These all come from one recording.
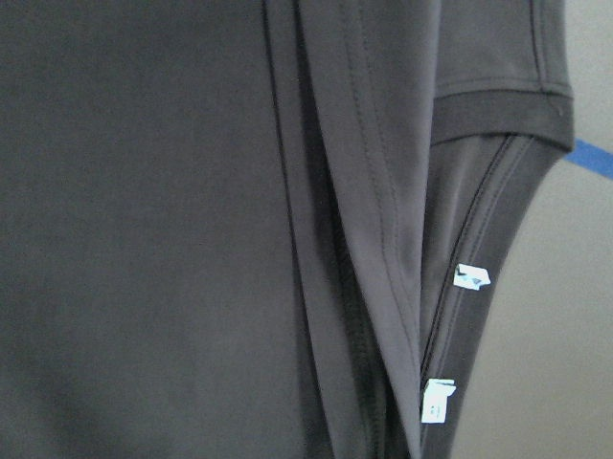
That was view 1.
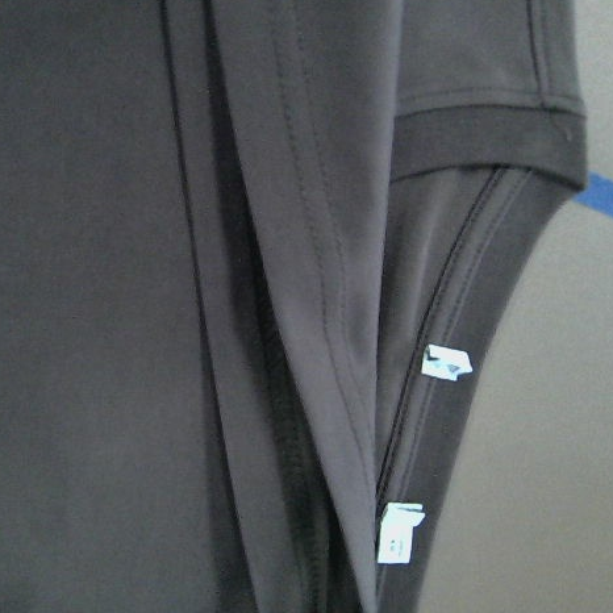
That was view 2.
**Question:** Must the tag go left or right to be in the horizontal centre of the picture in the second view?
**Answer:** left

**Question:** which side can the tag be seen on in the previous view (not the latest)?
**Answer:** right

